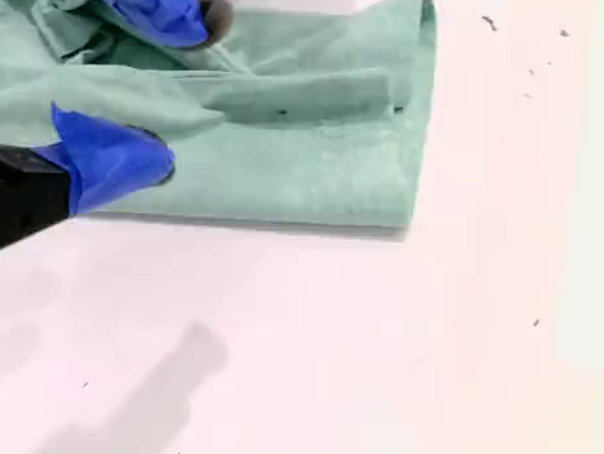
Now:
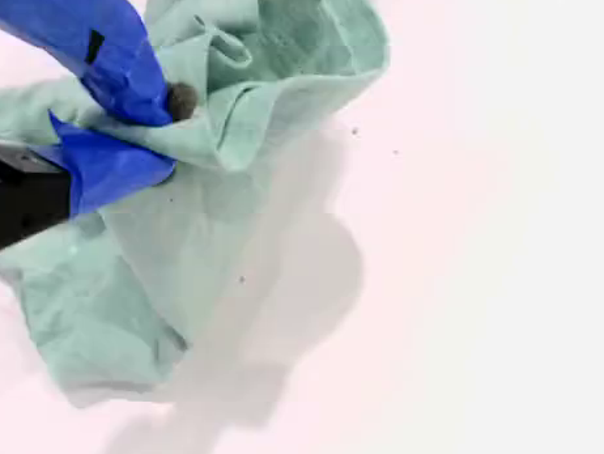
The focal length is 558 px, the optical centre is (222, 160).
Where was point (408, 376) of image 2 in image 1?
[270, 323]
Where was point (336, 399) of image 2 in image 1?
[202, 348]
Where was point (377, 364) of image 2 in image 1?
[243, 314]
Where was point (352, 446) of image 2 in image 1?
[213, 390]
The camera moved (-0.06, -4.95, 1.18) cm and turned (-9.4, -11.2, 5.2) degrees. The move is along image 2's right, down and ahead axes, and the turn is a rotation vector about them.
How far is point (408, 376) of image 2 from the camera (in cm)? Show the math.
Same point in image 1: (270, 323)
Lens distortion: too large to triangulate
Depth by eye: about 18.3 cm
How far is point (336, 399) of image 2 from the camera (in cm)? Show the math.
Same point in image 1: (202, 348)
Lens distortion: too large to triangulate
Depth by eye: about 18.7 cm
